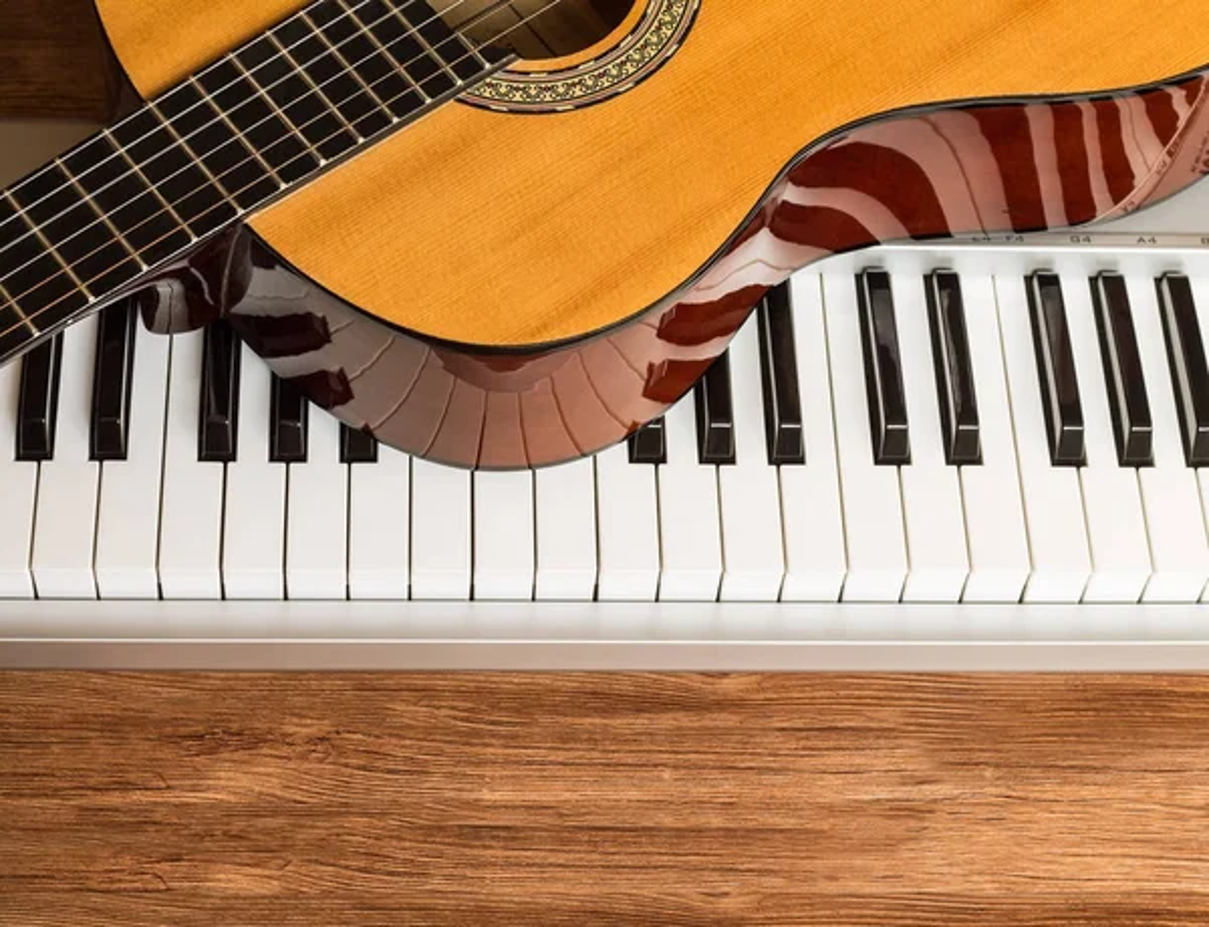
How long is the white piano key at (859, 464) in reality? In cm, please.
I'd say 13.1 centimetres.

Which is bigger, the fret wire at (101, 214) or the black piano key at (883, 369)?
The black piano key, in real size.

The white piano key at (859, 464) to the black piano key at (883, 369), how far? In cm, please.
Best guess: 4.2 centimetres.

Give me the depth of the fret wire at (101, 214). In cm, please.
I'd estimate 82.2 centimetres.

